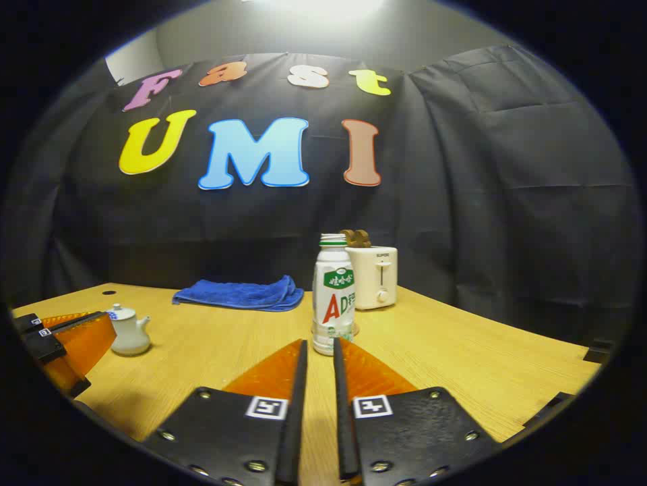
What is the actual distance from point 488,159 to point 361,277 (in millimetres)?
664

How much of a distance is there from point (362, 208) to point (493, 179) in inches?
19.80

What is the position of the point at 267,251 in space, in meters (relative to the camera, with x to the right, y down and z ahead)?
(-0.175, 0.029, 0.654)

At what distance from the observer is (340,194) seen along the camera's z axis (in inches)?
27.76

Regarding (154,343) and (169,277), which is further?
(169,277)

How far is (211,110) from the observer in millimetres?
585

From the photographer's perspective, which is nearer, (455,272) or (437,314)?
(437,314)

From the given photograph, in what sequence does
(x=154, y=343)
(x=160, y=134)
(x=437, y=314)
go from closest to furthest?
(x=154, y=343) → (x=437, y=314) → (x=160, y=134)

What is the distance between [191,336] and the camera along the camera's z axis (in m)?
0.296

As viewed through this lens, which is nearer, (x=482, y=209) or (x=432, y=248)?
(x=482, y=209)

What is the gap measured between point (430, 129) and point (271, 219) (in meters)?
0.786

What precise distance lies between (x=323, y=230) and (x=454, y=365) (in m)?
0.569

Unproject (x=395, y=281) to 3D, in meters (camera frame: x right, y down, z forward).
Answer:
(0.175, 0.104, 0.496)

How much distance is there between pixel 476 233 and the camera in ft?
2.007

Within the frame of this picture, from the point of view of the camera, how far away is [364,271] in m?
0.480

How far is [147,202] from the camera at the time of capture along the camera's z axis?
1.803ft

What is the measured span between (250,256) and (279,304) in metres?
0.224

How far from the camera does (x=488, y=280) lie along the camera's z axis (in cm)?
55.5

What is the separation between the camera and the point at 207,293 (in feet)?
1.629

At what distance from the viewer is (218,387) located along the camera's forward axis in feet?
0.577

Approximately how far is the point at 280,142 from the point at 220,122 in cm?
25.3

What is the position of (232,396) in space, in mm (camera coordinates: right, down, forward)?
(-36, 68, 58)

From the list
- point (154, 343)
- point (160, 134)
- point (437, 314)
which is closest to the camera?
point (154, 343)
